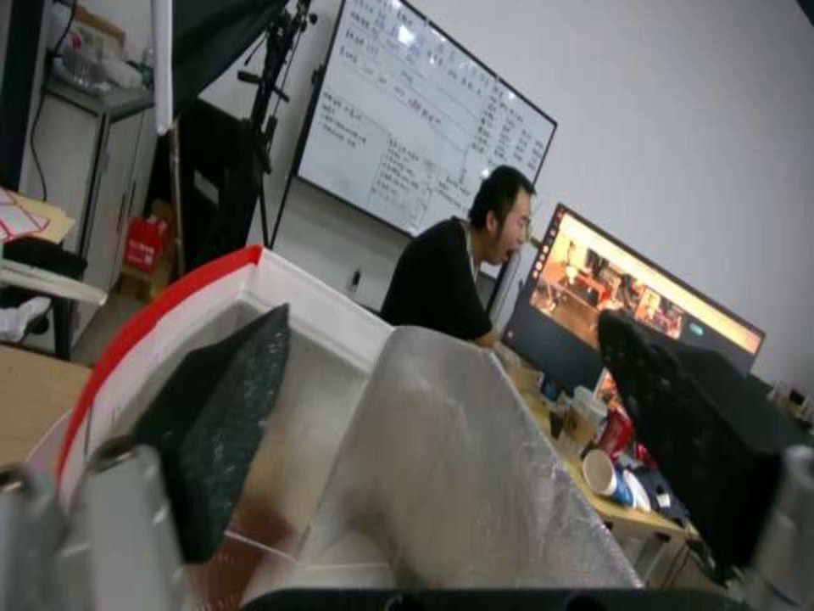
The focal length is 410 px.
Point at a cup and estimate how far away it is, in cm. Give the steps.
Location: (606, 482)
Edge pixels: (594, 491), (619, 472)
Apparent size = sqrt((619 - 594)^2 + (491 - 472)^2) = 31 px
True size: about 8.3 cm
Distance = focal length * true size / apparent size = 410 * 8.3 / 31 = 109.8 cm
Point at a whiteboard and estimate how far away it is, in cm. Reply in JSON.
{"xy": [414, 120], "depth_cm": 235.5}
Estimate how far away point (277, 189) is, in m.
2.32
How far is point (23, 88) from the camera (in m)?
0.97
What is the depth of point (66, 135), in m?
1.31
